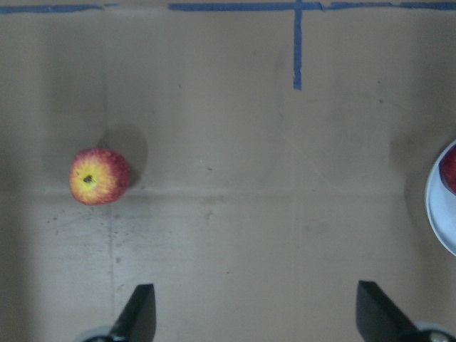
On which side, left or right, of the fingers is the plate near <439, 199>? Right!
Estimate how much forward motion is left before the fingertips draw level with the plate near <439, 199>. Estimated 27.1 centimetres.
